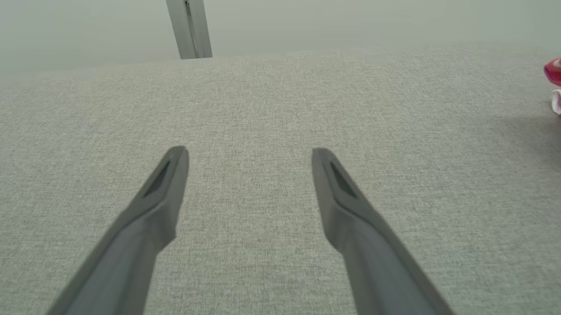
What's the distance from my viewpoint to the point at column 340, row 71, in inches?
=> 13.7
Give an estimate of the distance between the point at column 130, row 296 and the point at column 197, row 307. Report lengths in inches.
=> 4.5
Check: the point at column 249, row 291 nearer than 10 inches to camera? Write 1 for yes and 0 for no.
=> 1
If you measured from the camera, would the point at column 197, row 307 or the point at column 203, row 98 be closer?
=> point at column 197, row 307
